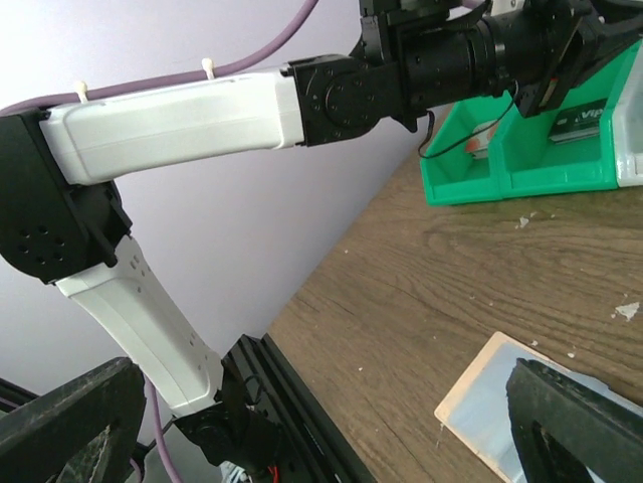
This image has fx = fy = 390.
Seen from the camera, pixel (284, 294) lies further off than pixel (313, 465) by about 366 mm.
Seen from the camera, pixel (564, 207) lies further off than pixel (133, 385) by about 348 mm.
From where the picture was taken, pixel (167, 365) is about 386 mm away.
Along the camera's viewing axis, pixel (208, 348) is 434 mm out.
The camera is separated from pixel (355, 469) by 409 mm.
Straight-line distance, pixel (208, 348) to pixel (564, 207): 429 mm.
